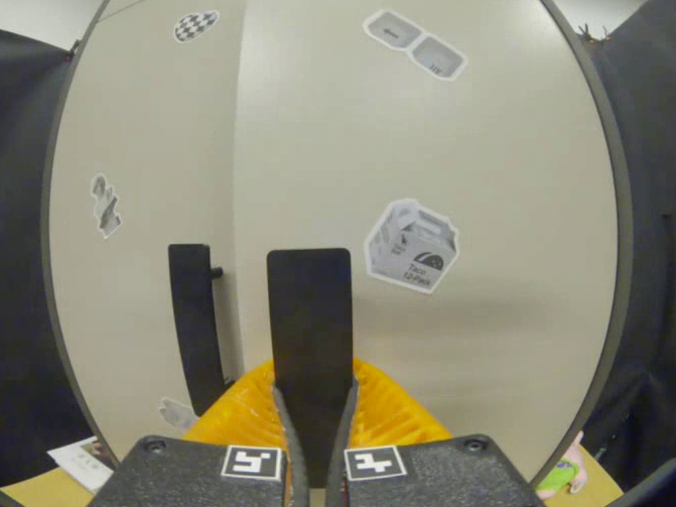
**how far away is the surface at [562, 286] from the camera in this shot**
Close to 155 mm.

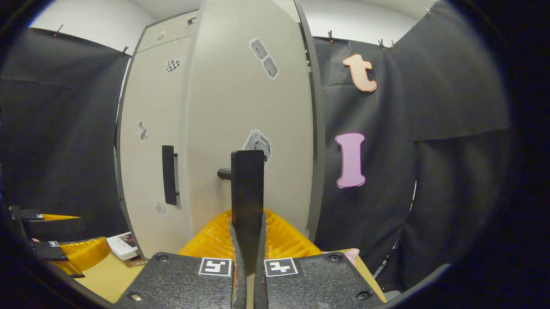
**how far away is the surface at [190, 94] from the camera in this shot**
Close to 138 mm.

